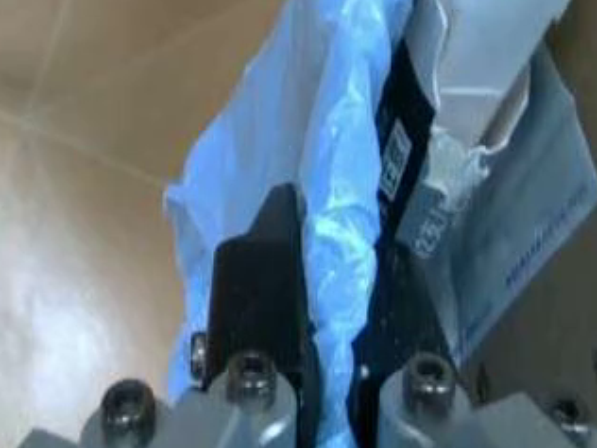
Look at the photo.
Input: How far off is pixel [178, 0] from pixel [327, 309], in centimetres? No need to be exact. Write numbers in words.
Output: sixty centimetres
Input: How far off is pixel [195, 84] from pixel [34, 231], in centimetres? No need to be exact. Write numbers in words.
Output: twenty centimetres
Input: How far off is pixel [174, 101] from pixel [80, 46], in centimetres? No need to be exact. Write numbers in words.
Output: eleven centimetres
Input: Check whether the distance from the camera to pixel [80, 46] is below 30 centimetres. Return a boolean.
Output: false
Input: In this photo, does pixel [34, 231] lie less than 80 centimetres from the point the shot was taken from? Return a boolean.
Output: true
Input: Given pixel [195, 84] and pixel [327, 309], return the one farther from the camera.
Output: pixel [195, 84]
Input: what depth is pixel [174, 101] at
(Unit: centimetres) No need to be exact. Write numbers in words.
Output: sixty-three centimetres
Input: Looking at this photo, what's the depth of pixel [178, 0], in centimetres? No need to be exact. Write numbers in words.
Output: sixty-six centimetres
